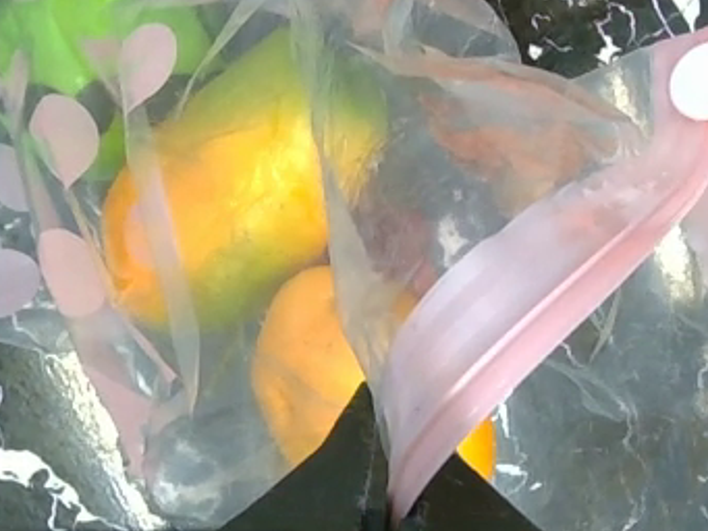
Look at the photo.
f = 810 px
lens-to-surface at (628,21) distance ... 14.6 in
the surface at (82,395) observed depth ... 13.7 in
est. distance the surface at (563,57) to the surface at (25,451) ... 11.5 in
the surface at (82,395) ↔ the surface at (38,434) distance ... 1.0 in
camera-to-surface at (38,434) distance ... 13.7 in
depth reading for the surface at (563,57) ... 14.5 in
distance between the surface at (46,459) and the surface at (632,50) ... 12.5 in
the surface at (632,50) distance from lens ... 14.6 in
